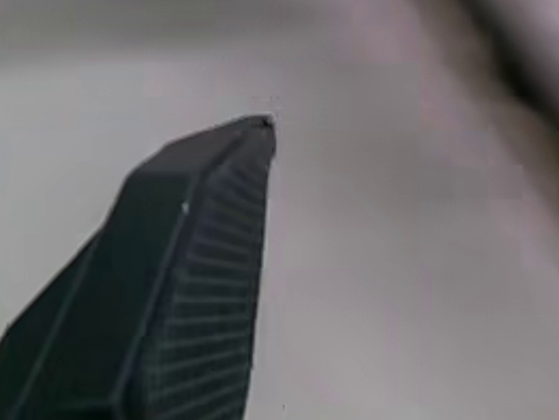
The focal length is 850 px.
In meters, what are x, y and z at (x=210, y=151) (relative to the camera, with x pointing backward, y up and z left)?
(-0.086, 0.006, 0.007)

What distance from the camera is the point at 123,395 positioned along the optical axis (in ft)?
0.21

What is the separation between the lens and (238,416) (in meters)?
0.09

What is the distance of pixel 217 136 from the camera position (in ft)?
0.31

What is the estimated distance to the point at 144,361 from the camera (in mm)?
64

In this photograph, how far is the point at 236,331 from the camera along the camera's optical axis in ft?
0.28

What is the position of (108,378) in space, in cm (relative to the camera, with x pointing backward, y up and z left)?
(-6.3, -1.1, 1.2)

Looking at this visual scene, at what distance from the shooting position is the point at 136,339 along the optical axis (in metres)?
0.07

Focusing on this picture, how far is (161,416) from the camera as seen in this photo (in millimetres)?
67

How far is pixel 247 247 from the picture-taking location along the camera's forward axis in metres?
0.09

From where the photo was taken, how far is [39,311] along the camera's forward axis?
0.227 feet
